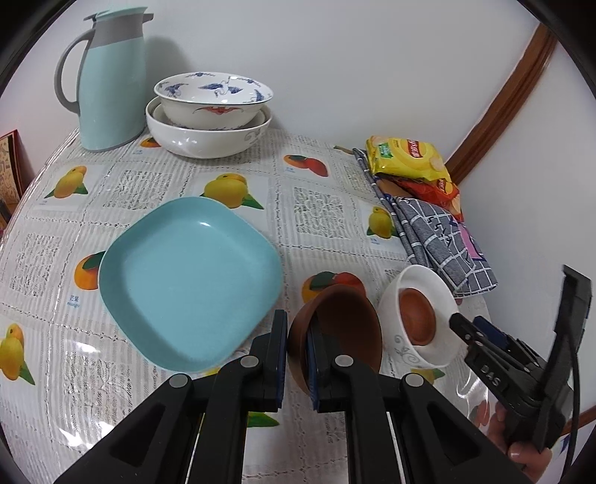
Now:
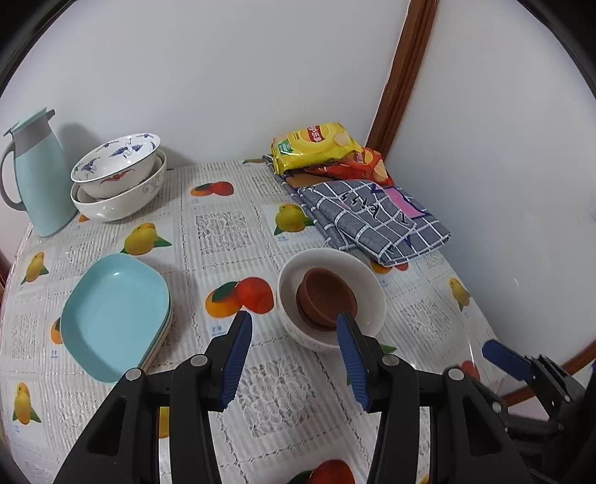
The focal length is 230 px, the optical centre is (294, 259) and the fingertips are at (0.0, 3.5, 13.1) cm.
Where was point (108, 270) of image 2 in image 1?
[189, 214]
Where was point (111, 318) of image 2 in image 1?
[179, 277]
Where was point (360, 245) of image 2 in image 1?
[442, 273]
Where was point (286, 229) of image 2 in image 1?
[376, 233]
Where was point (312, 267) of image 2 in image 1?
[411, 286]
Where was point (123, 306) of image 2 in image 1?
[200, 265]
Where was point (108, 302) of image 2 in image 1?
[177, 254]
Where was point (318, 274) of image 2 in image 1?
[411, 295]
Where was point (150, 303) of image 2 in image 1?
[246, 271]
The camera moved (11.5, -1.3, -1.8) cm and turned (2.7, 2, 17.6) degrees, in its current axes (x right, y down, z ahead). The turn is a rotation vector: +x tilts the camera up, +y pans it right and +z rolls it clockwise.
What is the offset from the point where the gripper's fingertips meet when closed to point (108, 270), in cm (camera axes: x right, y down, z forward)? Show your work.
Same point in image 1: (189, 214)
Lens distortion: too large to triangulate
Estimated depth ≈ 21.9 cm
Right of the camera ≈ -23.4 cm
Down from the camera ≈ 1.5 cm
From the fingertips = (right, down, depth) - fingertips = (-23.4, 1.5, 21.9) - (0.0, 3.5, 13.1) = (-23.4, -2.0, 8.8) cm
Between the fingers? no
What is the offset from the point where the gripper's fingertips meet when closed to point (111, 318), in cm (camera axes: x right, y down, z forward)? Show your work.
Same point in image 1: (179, 277)
Lens distortion: too large to triangulate
Estimated depth ≈ 19.8 cm
Right of the camera ≈ -21.3 cm
Down from the camera ≈ 7.0 cm
From the fingertips = (right, down, depth) - fingertips = (-21.3, 7.0, 19.8) - (0.0, 3.5, 13.1) = (-21.3, 3.5, 6.7) cm
Between the fingers? no
